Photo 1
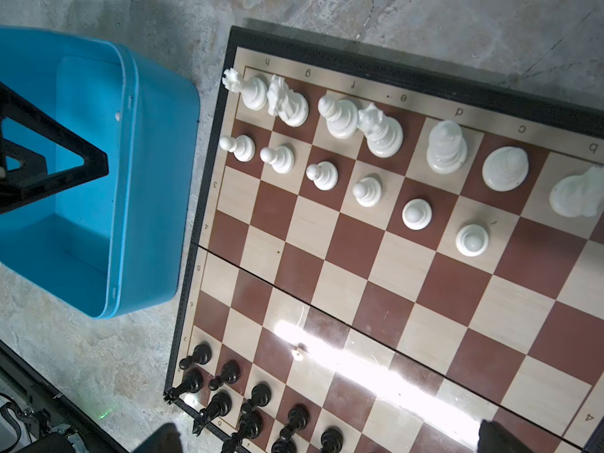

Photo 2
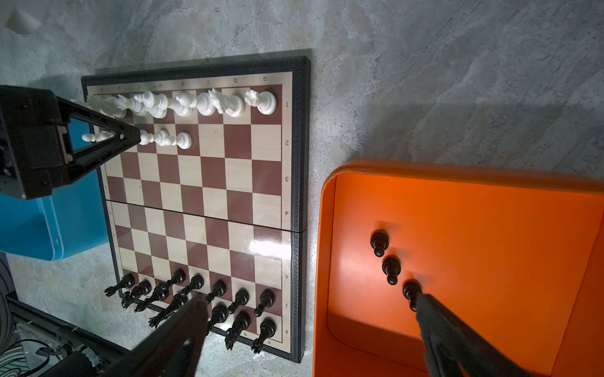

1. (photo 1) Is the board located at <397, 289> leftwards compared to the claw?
no
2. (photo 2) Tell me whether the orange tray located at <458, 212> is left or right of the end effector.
right
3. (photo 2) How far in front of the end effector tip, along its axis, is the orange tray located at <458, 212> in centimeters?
around 7.9 centimeters
